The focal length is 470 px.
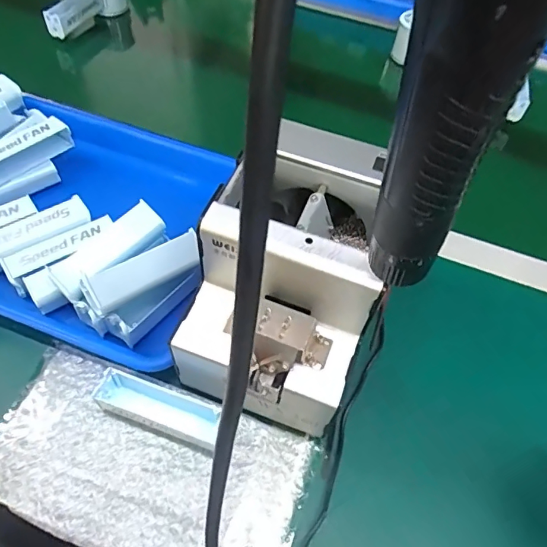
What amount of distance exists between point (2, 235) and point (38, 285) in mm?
69

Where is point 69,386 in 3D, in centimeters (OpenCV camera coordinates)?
(-16.4, 9.1, 37.4)

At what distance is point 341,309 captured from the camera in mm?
331

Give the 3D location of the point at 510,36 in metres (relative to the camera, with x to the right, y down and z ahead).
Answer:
(0.064, -0.064, 0.126)

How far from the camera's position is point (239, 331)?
130 mm

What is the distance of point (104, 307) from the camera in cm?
36.8

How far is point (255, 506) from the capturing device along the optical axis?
335 mm

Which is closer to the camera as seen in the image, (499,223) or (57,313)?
(57,313)

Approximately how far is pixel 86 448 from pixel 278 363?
16.5 cm

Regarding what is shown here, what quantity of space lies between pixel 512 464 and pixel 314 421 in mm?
182

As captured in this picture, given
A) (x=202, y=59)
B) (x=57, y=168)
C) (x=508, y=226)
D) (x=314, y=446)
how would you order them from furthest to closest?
1. (x=202, y=59)
2. (x=508, y=226)
3. (x=57, y=168)
4. (x=314, y=446)

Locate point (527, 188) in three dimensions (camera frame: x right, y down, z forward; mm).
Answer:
(371, -124, 680)

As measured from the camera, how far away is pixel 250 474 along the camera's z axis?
0.347 meters

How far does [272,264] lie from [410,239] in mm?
121

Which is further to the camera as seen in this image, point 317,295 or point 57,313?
point 57,313

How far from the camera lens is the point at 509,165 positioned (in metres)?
0.667

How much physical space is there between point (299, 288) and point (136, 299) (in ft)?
0.461

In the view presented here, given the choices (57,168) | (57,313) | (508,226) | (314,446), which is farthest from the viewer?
(508,226)

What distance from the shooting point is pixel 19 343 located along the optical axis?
39.1 centimetres

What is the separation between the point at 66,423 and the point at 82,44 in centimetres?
60.1

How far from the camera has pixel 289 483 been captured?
34.7cm

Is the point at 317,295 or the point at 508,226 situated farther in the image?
the point at 508,226

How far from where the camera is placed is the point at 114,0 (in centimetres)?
69.8
